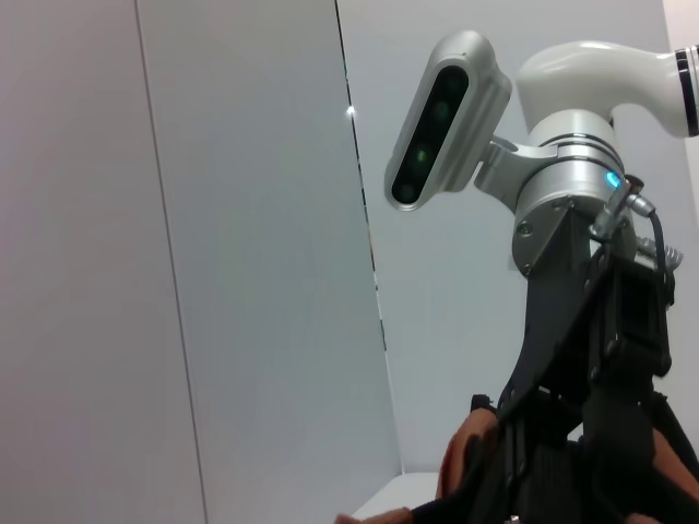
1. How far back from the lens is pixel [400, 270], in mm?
Depth: 918 mm.
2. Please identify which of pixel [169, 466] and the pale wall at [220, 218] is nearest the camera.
Pixel [169, 466], by the look of it.
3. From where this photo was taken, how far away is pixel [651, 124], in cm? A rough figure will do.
Around 78 cm.
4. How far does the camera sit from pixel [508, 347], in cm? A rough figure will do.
About 87 cm.
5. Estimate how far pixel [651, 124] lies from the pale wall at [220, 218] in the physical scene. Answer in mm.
About 509 mm apart.
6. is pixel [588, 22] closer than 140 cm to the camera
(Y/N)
Y
